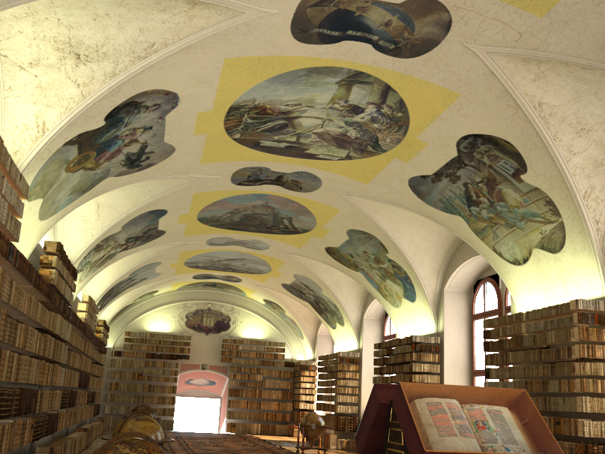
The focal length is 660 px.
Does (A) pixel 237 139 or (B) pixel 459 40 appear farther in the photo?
(A) pixel 237 139

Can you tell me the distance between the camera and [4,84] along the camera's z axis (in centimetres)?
1008

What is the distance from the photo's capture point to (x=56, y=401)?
1617 centimetres

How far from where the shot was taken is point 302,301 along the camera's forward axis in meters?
31.3

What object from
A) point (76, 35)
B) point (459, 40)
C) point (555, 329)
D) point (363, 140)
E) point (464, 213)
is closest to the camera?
point (76, 35)

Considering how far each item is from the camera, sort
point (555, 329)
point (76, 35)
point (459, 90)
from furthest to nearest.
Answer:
1. point (555, 329)
2. point (459, 90)
3. point (76, 35)

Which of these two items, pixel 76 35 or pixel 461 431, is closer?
pixel 461 431

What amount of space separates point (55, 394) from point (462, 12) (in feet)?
40.8

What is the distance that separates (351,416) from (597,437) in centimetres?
1624

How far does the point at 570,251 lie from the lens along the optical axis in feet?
43.9

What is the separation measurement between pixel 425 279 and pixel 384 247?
155cm

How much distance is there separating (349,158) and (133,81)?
6.39 meters

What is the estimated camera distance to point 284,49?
1110 cm

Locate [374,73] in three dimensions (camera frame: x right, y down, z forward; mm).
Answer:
(1277, -2725, 11858)

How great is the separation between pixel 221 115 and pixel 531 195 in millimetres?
6430

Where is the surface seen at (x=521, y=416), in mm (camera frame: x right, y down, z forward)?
(1925, 1661, 5824)

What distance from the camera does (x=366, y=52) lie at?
441 inches

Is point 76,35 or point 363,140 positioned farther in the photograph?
point 363,140

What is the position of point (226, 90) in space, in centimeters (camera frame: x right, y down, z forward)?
(-139, -251, 1227)

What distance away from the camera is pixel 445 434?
5.43 meters

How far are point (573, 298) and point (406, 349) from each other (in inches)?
288

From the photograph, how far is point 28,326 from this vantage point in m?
11.6

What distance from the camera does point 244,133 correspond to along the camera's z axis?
14.6m
